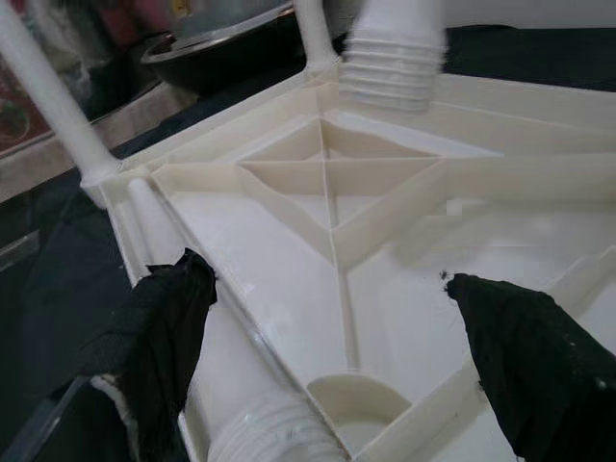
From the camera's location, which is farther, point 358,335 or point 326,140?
point 326,140

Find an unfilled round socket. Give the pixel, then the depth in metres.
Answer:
(346, 399), 0.161 metres

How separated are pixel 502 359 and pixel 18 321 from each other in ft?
1.22

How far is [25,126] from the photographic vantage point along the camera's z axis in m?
0.83

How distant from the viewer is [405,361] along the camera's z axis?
19.0cm

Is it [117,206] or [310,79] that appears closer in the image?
[117,206]

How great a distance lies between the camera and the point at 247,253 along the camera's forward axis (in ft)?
0.95

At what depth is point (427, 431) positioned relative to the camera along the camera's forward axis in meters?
0.15

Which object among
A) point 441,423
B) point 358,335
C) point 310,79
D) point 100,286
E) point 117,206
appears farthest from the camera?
point 310,79

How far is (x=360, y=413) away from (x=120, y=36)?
1017 millimetres

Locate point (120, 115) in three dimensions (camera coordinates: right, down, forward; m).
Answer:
(-0.436, -0.259, 0.889)

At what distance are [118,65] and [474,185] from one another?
35.70 inches

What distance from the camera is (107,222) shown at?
0.42 metres

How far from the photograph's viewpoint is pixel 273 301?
0.24 metres

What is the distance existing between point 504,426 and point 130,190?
41.2 cm

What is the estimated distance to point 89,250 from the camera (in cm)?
37.9

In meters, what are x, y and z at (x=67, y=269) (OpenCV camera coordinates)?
(-0.229, 0.036, 0.365)

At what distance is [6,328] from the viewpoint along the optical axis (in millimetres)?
318
